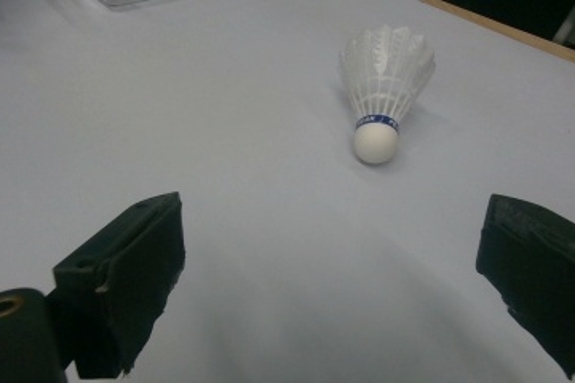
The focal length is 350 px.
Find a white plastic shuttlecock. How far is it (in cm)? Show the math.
Location: (385, 56)
Endpoints: (350, 100), (424, 86)
Apparent size = √((424 − 350)² + (100 − 86)²) = 75 px
True size ≈ 4.7 cm
Depth = focal length × true size / apparent size = 350 × 4.7 / 75 = 21.9 cm
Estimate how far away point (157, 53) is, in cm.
27.9
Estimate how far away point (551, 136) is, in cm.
24.7
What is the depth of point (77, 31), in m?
0.293
